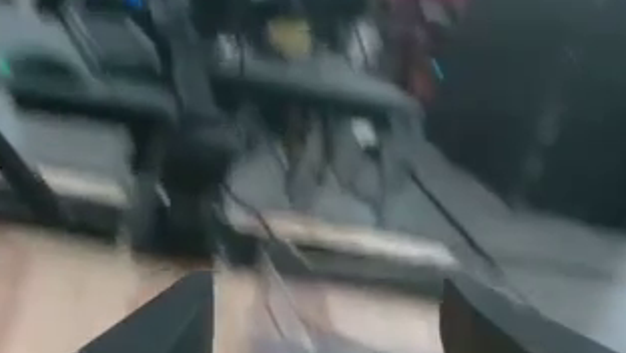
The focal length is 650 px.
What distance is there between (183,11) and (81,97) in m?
0.584

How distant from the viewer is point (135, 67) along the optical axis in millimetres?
1170

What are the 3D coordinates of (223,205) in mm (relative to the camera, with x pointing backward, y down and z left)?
(-762, 34, 106)

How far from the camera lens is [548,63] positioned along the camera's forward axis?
3966 mm

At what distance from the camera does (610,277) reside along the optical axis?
3.720 metres

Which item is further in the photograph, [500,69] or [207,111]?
[500,69]

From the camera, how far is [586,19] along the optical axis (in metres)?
3.779

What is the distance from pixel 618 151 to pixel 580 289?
1047mm

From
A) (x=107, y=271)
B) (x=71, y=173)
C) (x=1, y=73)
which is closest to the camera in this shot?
(x=107, y=271)

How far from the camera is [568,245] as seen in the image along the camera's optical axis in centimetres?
397.8

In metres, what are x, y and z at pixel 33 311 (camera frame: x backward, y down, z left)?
(-0.557, 0.119, 0.247)

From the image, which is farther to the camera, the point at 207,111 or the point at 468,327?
the point at 207,111

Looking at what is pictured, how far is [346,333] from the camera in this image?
0.681 m

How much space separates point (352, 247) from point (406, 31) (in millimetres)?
4038

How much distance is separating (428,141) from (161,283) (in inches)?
166.48

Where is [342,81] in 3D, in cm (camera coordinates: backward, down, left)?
(-131.6, -19.0, -5.5)

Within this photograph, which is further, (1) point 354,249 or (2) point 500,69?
(2) point 500,69

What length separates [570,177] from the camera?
13.485ft

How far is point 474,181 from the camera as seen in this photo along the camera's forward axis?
4.541 metres

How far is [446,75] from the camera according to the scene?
4622 millimetres

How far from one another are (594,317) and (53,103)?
2.879 metres

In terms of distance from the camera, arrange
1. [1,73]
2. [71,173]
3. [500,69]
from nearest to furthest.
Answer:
[71,173]
[1,73]
[500,69]

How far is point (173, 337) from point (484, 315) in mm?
42
